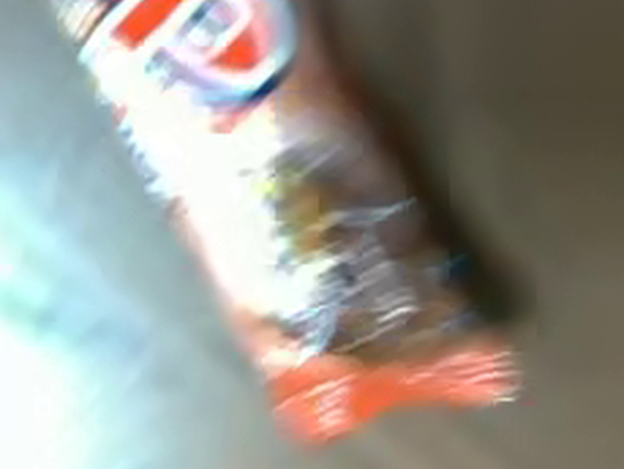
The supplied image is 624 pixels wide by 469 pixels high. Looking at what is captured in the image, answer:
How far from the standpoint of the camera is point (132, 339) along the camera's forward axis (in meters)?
0.201

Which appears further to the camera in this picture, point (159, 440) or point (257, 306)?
point (159, 440)

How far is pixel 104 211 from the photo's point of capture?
19.5 cm

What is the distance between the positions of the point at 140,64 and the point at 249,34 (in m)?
0.022

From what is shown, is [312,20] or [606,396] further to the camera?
[606,396]

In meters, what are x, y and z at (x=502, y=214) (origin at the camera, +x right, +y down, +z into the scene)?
(0.042, -0.005, 0.195)

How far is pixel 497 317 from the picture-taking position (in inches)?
7.89

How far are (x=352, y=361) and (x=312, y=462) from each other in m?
0.034

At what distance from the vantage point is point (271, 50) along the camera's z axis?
0.172 metres

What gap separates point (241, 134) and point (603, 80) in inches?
3.18

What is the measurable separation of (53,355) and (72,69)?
63 mm

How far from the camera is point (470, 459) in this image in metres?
0.207

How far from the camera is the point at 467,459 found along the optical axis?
20.7 centimetres

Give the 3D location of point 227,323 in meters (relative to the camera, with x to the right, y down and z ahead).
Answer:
(-0.018, 0.019, 0.200)

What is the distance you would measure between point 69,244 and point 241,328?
1.64 inches

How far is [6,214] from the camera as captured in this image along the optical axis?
195mm

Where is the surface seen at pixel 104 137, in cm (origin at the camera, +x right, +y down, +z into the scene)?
(-4.4, -2.1, 19.1)

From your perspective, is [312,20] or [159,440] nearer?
[312,20]

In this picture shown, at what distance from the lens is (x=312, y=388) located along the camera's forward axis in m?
0.189

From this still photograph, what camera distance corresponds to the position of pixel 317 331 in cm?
18.3

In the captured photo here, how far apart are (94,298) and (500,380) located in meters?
0.092
